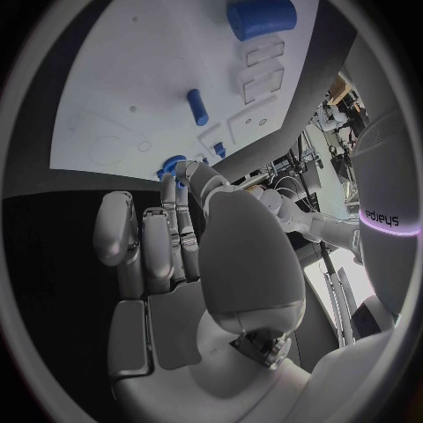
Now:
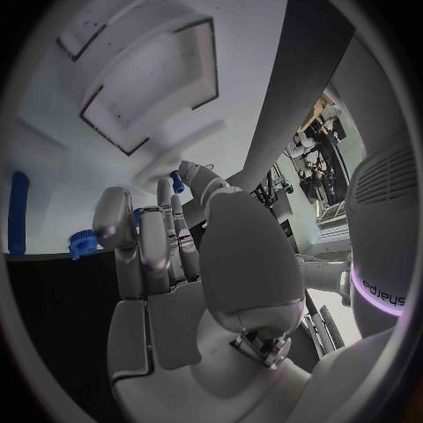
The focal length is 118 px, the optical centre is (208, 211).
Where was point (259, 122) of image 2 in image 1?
[293, 97]
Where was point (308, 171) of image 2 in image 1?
[340, 148]
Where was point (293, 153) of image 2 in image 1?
[324, 126]
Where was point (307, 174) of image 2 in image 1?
[339, 151]
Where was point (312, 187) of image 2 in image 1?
[343, 165]
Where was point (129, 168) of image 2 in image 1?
[230, 112]
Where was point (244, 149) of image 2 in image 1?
[283, 112]
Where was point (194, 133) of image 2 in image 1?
[262, 100]
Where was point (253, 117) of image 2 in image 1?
[290, 94]
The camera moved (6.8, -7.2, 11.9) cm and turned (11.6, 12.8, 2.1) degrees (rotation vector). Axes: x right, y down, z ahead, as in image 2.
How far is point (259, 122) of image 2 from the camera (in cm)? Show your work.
Match in image 1: (293, 97)
Lens distortion: too large to triangulate
Estimated depth ≈ 14.2 cm
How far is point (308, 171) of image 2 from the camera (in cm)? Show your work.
Match in image 1: (340, 148)
Lens distortion: too large to triangulate
Estimated depth ≈ 225.0 cm
